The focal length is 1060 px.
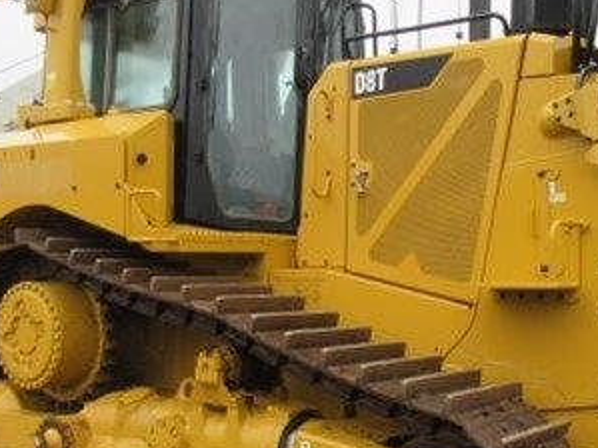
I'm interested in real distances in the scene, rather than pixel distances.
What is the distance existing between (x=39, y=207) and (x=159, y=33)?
1044mm

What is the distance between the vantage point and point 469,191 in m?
4.25

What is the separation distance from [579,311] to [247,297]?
1.38 m

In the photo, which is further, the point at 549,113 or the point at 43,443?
the point at 43,443

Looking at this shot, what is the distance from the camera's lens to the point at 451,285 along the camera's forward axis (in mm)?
4292

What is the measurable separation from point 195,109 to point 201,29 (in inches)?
14.7

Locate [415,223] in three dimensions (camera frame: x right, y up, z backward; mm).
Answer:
(484, 5, -4418)

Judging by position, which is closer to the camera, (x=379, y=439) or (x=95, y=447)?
(x=379, y=439)

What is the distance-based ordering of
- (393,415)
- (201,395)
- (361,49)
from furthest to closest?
(361,49) → (201,395) → (393,415)

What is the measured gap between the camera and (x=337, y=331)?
432cm

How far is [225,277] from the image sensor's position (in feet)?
16.4

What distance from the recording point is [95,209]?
16.5 feet

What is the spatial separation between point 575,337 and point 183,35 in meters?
2.36

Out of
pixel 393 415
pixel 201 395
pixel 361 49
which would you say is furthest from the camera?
pixel 361 49

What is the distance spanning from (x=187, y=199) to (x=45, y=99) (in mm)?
1227

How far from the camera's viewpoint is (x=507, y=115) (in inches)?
163

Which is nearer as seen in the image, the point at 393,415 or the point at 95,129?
the point at 393,415

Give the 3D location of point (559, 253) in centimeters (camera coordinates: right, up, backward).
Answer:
(97, -10, -388)

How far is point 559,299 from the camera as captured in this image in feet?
13.0

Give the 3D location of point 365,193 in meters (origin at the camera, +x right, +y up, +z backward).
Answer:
(0.29, 0.13, -4.60)

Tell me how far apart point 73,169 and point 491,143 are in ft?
6.72

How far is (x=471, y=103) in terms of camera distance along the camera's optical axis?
4277mm

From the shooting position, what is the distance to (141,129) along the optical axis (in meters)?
4.97
